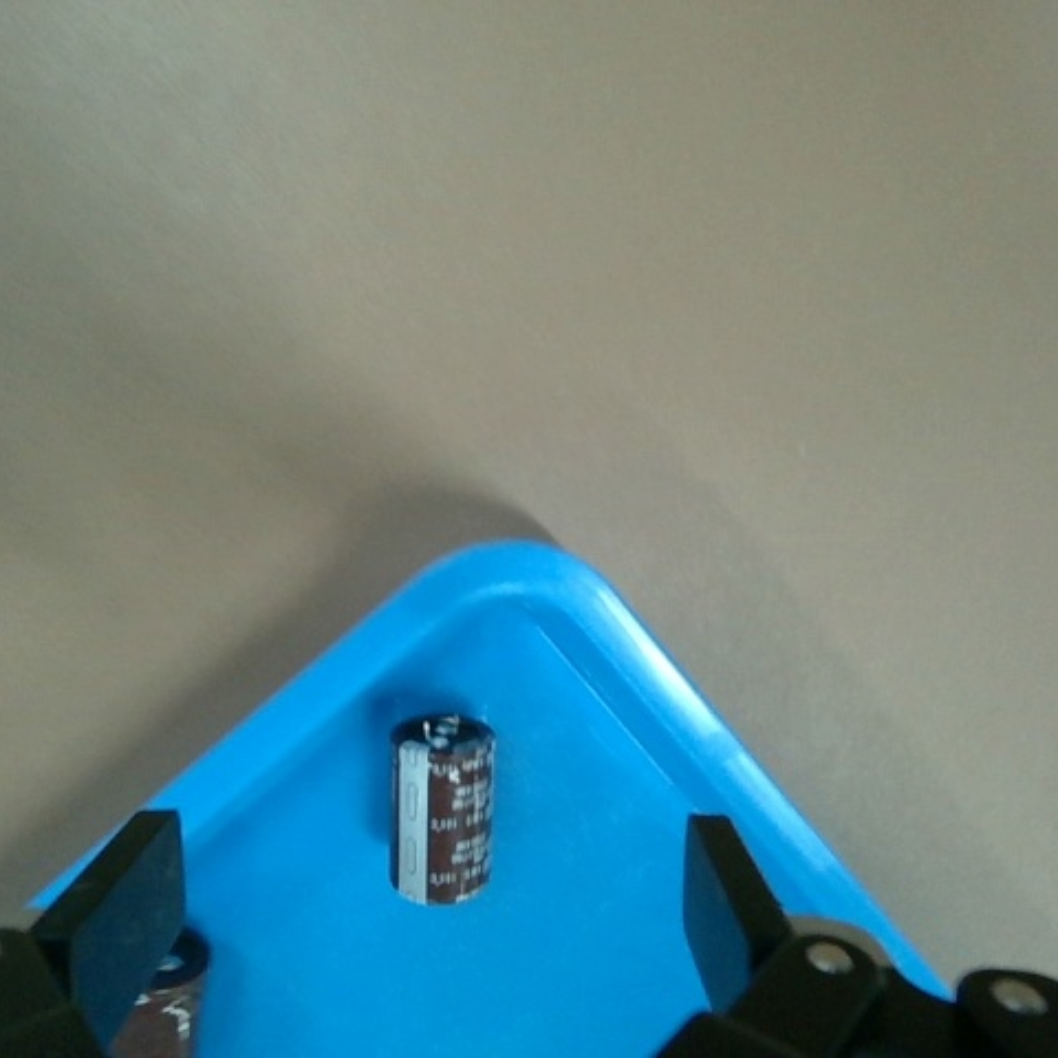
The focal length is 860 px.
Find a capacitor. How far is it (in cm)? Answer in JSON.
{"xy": [444, 754], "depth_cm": 23.5}
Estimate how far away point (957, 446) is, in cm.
25.8
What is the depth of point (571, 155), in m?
0.236
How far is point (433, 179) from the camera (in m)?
0.235
